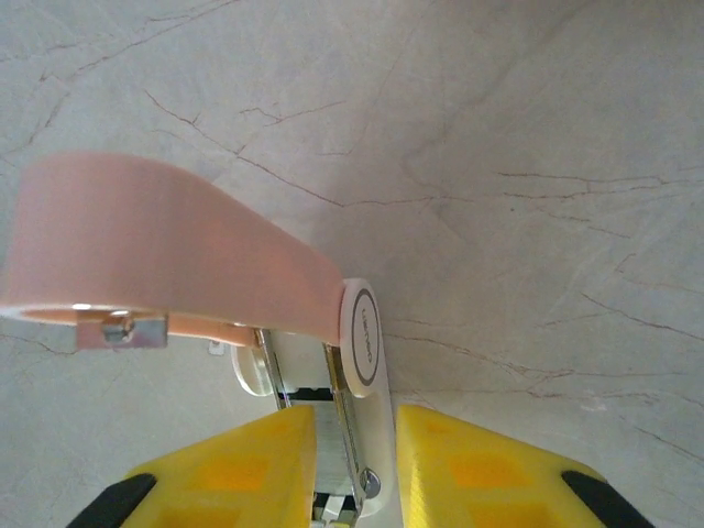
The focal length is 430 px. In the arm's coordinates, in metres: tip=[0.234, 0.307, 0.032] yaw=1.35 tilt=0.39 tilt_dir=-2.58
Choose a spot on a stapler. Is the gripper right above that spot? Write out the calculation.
Stapler: pixel (358, 363)
Where the gripper would land: (361, 413)
Offset right in the picture ≈ 0.001 m
Offset up in the picture ≈ 0.017 m
Picture right, in the arm's axes = (cos(yaw), sin(yaw)) = (cos(1.35), sin(1.35)) = (0.219, 0.976)
Picture up, in the arm's axes = (-sin(yaw), cos(yaw)) = (-0.976, 0.219)
Move = offset right × picture right + offset up × picture up = 0.001 × (0.219, 0.976) + 0.017 × (-0.976, 0.219) = (-0.016, 0.005) m
Target = tip + move = (0.234, 0.307) + (-0.016, 0.005) = (0.218, 0.312) m
Distance to move = √((-0.016)² + 0.005²) = 0.017 m
Lined up (within 0.02 m)? 0.017 < 0.02, so yes
